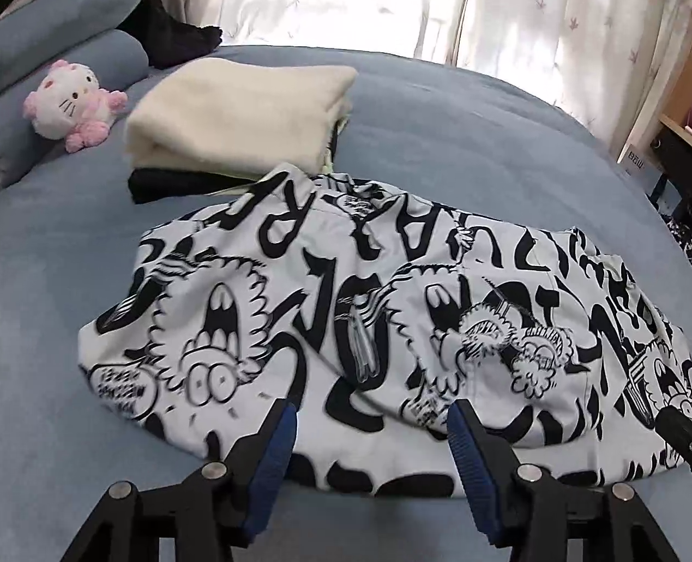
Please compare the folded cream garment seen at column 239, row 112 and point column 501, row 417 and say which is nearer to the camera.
point column 501, row 417
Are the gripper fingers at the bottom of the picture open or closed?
They are open, with a wide gap between the fingers.
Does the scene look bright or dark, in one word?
Bright
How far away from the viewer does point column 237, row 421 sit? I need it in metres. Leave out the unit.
0.194
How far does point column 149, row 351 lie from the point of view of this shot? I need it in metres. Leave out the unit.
0.217
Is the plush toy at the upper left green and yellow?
No, the plush toy is pink and white.
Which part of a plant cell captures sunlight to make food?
The chloroplast
